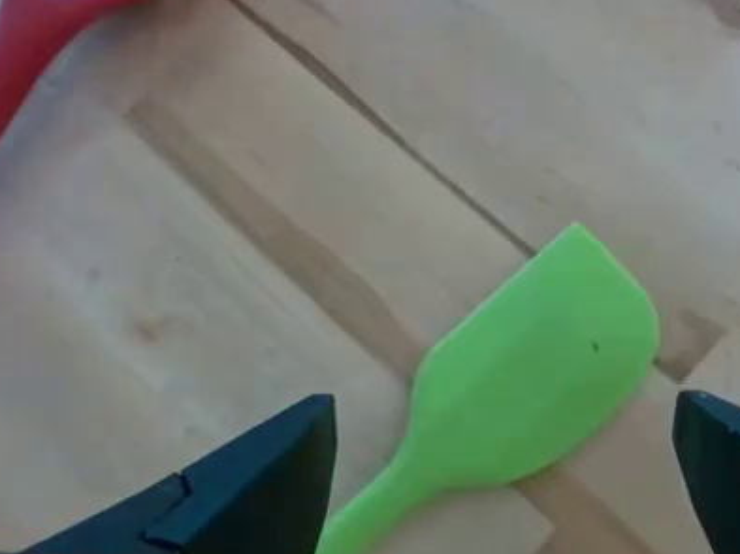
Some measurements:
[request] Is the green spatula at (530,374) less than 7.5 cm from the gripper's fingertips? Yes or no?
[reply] Yes.
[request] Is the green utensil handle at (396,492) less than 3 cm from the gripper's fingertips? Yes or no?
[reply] No.
